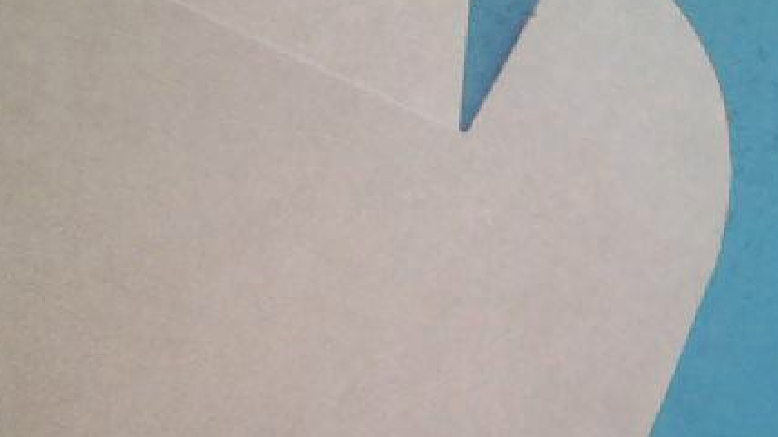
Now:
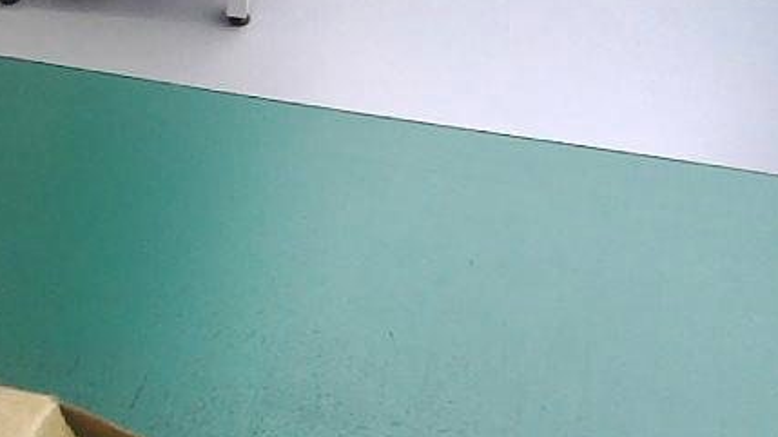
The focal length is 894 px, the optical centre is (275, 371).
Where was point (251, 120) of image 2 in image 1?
out of view
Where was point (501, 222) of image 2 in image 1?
out of view
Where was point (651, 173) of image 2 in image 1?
out of view
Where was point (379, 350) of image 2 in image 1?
out of view
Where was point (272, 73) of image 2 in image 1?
out of view
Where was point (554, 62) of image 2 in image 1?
out of view
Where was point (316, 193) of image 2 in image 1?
out of view
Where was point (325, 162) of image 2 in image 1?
out of view
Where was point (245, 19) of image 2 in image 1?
out of view
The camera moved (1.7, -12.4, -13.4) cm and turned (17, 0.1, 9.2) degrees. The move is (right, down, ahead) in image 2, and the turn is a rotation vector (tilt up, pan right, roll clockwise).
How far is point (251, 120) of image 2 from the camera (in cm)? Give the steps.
Same point in image 1: out of view, so can't triangulate
Depth ≈ 70.7 cm
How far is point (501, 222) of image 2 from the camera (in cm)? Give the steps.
Same point in image 1: out of view, so can't triangulate
Depth ≈ 65.0 cm
